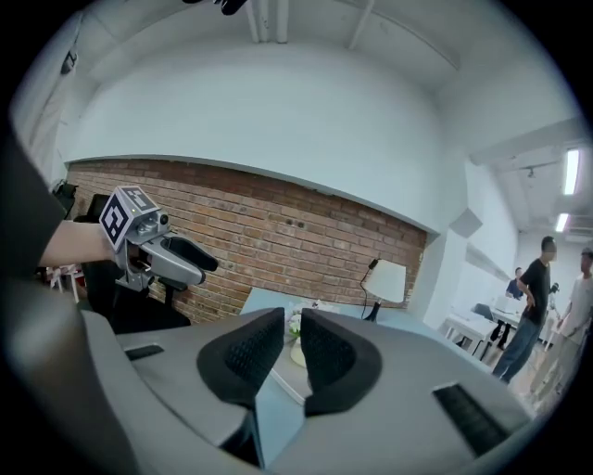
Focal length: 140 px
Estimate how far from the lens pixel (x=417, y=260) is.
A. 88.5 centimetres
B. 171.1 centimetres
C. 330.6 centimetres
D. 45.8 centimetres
A.
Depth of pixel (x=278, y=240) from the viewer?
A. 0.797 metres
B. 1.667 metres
A.
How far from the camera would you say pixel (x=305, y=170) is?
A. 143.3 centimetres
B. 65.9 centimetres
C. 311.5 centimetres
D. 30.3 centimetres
B.
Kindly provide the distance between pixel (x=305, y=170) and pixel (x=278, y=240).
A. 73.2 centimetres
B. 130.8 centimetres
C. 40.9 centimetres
C.
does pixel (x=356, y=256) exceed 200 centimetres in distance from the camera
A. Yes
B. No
B.
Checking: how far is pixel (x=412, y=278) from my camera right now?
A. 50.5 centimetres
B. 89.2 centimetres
B.
